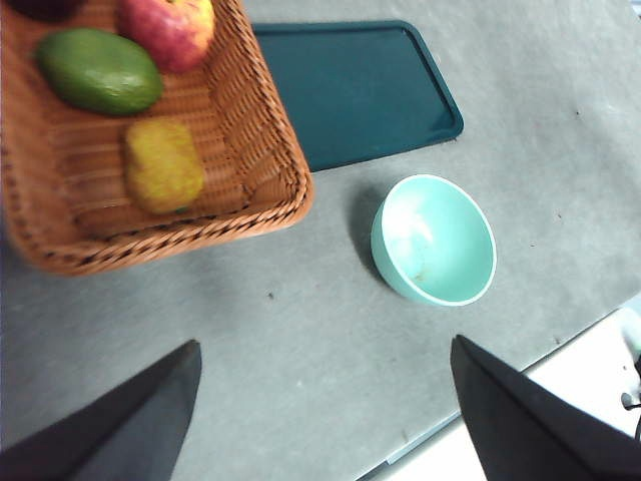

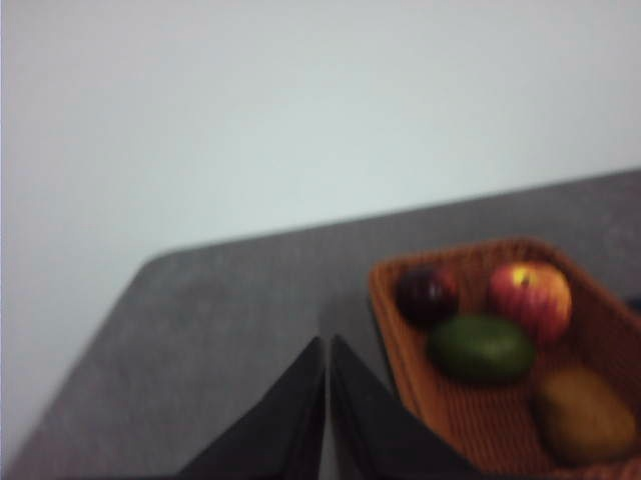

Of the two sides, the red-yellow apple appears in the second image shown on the right.
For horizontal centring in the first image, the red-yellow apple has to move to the right.
